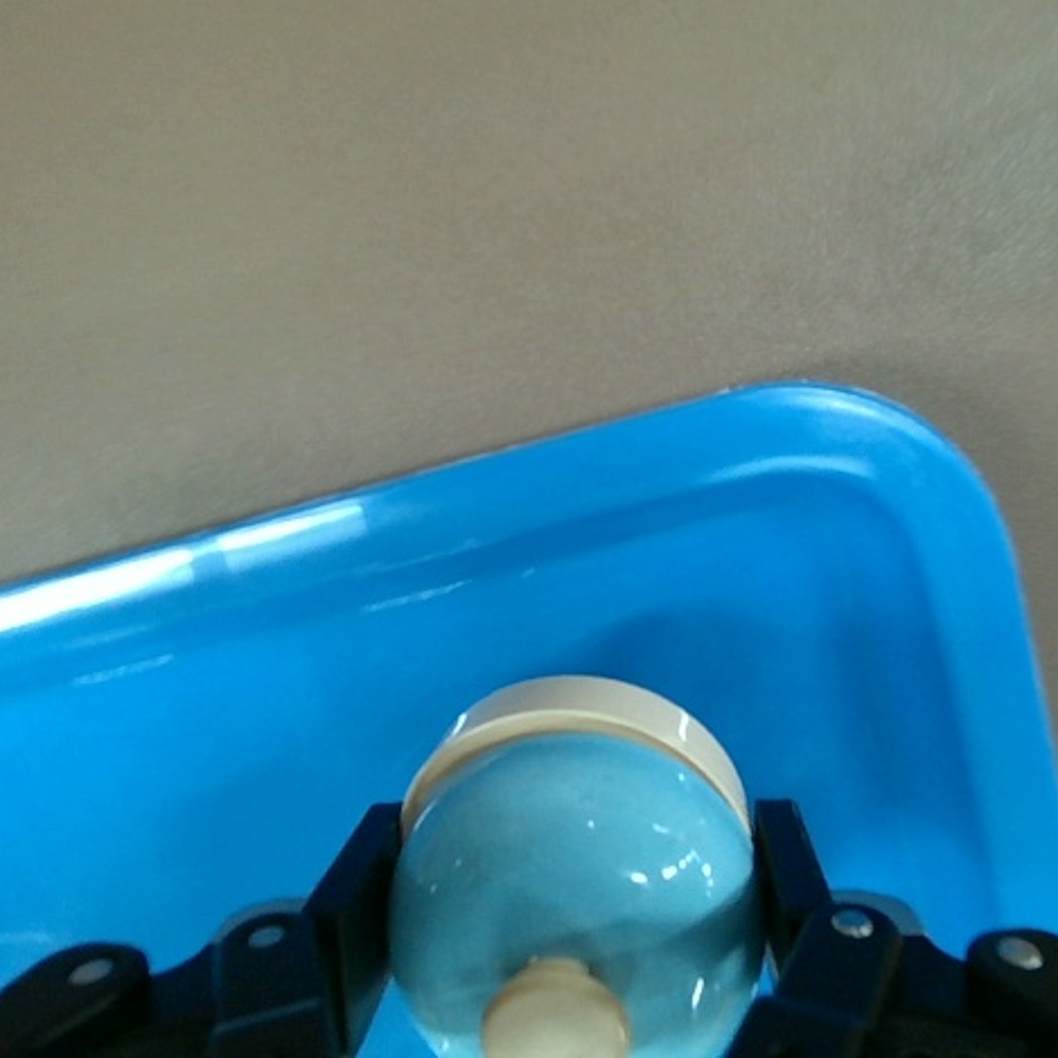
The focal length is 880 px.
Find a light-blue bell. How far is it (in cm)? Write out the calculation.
Location: (576, 856)
Edges: (398, 866), (754, 866)
Size in pixels = 754 - 398 = 356 px
True size: about 5.2 cm
Depth = focal length * true size / size in pixels = 880 * 5.2 / 356 = 12.9 cm
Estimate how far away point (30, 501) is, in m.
0.184
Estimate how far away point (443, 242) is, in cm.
16.9
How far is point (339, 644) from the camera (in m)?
0.181
